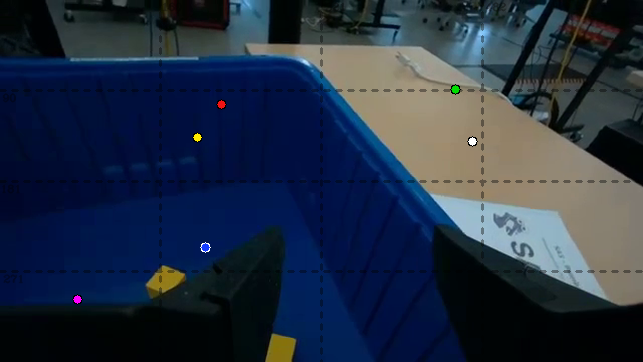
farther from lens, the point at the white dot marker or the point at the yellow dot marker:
the point at the white dot marker
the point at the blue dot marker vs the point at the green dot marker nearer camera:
the point at the blue dot marker
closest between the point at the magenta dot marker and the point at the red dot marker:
the point at the magenta dot marker
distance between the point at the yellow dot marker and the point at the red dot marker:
6 cm
